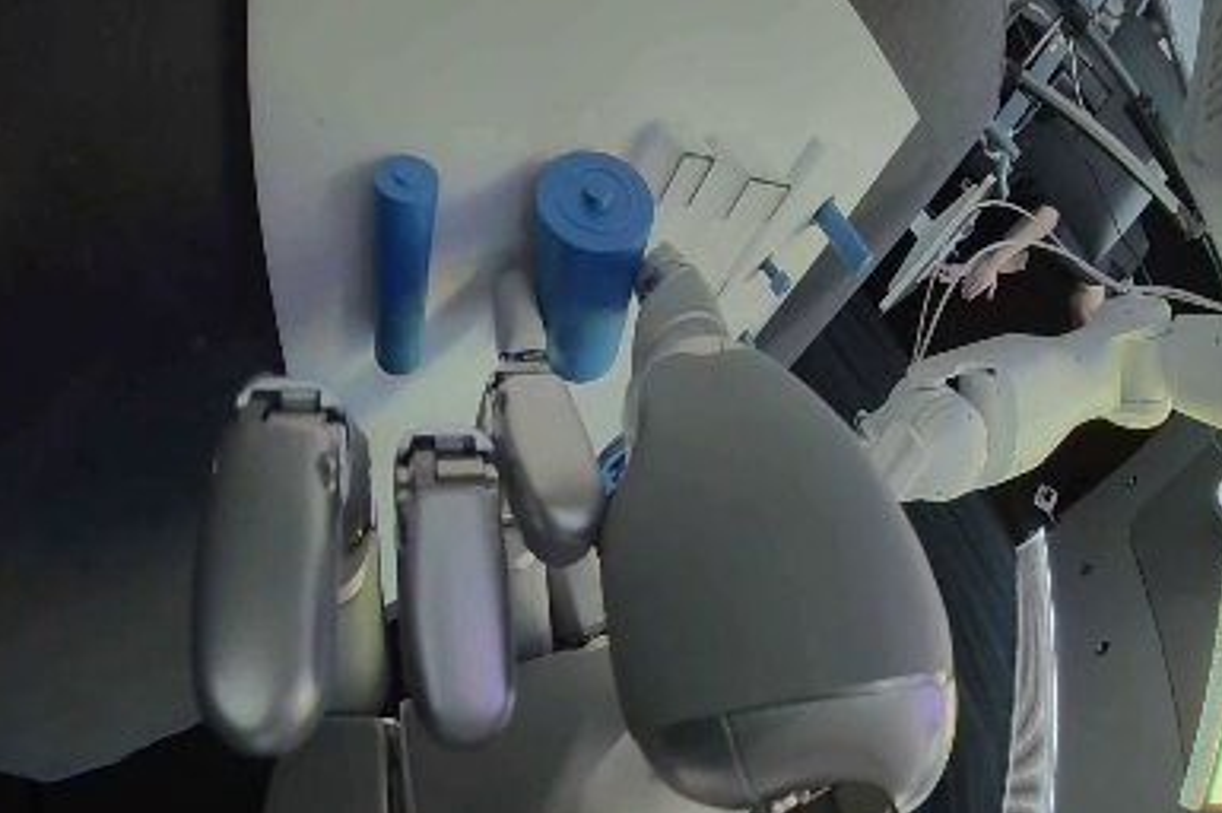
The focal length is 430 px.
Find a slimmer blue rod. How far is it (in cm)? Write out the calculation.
Location: (401, 262)
Opposite edges: (404, 157), (404, 373)
Apparent size = 373 - 157 = 216 px
True size ~ 4.7 cm
Distance = focal length * true size / apparent size = 430 * 4.7 / 216 = 9.4 cm
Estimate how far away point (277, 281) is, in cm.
8.2
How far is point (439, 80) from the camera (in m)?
0.078
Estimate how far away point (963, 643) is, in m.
1.376
